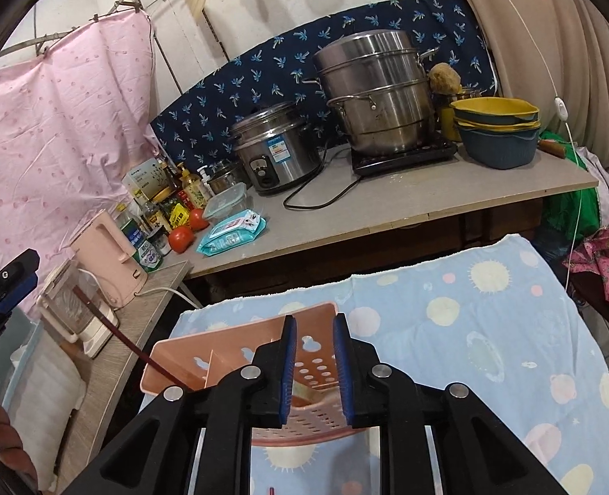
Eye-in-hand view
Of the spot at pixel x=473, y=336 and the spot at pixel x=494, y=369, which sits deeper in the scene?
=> the spot at pixel x=473, y=336
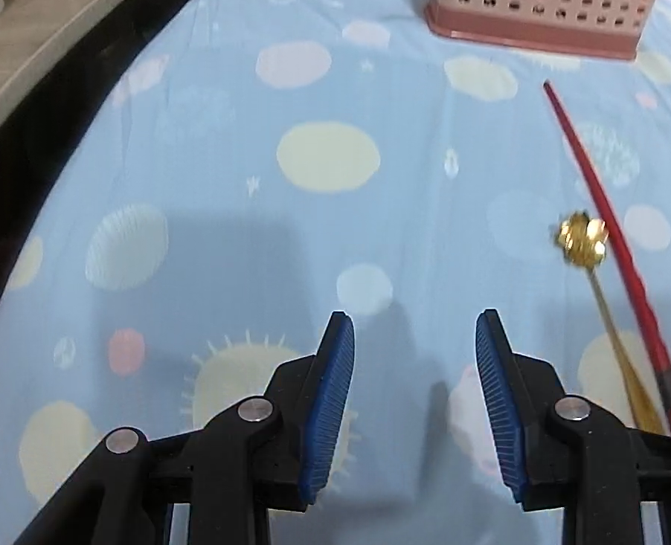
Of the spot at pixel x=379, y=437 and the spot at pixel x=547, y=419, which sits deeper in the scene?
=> the spot at pixel x=379, y=437
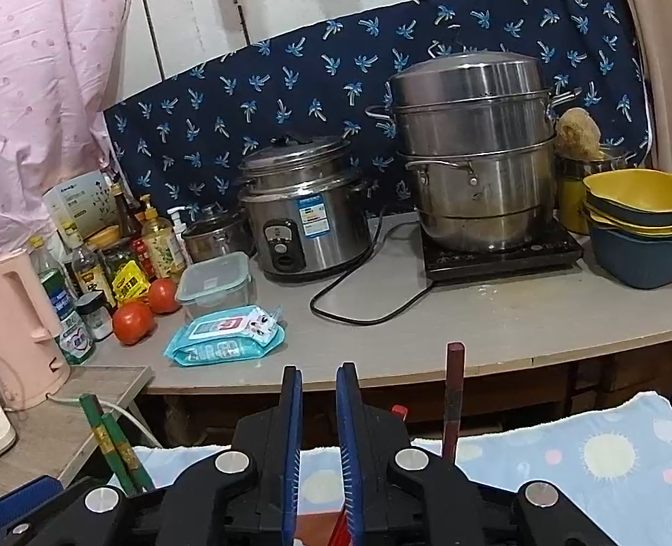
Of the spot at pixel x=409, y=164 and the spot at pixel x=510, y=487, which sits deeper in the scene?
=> the spot at pixel x=409, y=164
